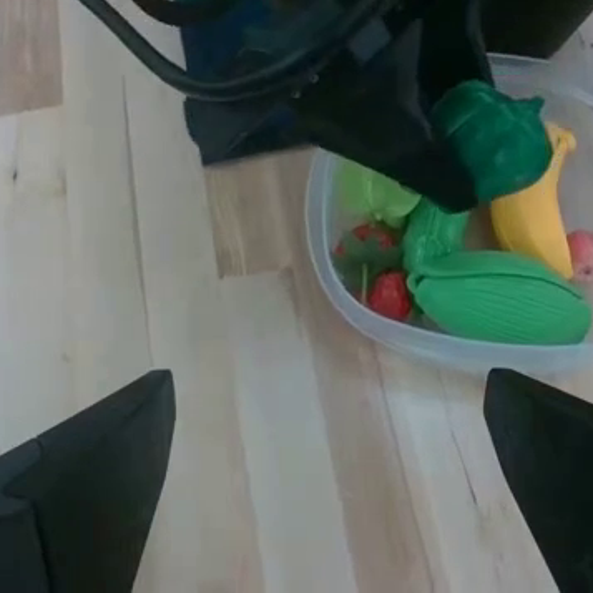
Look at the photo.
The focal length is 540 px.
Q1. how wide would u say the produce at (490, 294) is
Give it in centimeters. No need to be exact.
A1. 4 cm

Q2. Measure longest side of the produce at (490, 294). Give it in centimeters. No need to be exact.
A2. 9 cm

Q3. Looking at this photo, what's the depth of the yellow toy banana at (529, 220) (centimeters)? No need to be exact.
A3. 28 cm

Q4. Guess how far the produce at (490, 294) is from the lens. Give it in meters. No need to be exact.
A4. 0.25 m

